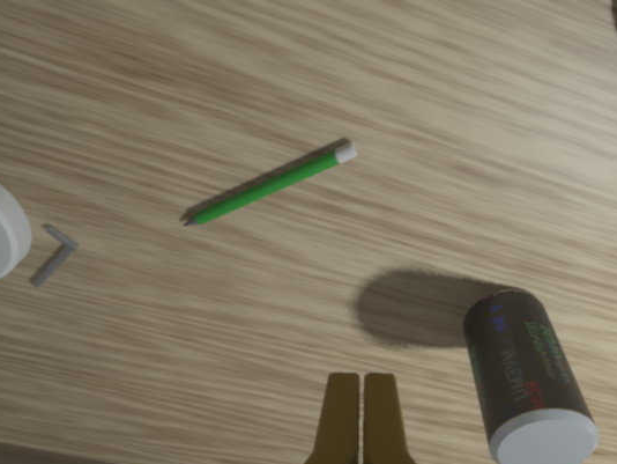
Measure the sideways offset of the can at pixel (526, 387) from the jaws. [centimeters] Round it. right: 10 cm
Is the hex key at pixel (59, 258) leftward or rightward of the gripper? left
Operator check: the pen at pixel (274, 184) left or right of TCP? left
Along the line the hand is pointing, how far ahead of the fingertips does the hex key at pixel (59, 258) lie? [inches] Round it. 9 in
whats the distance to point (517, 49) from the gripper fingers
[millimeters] 241 mm
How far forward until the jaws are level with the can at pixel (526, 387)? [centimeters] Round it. 12 cm
